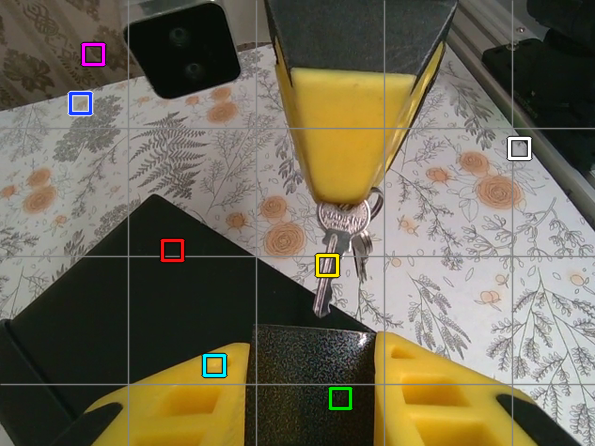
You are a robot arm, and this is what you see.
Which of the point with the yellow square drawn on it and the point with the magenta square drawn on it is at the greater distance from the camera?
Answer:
the point with the magenta square drawn on it
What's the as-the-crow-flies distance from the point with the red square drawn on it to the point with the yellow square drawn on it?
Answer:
2.3 in
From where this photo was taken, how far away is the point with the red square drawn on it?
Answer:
5.2 in
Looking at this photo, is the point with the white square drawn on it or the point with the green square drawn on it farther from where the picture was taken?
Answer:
the point with the white square drawn on it
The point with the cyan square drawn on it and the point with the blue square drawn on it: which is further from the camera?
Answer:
the point with the blue square drawn on it
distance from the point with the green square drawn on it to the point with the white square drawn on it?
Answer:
14.4 in
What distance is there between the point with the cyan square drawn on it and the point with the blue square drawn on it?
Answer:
23.0 in
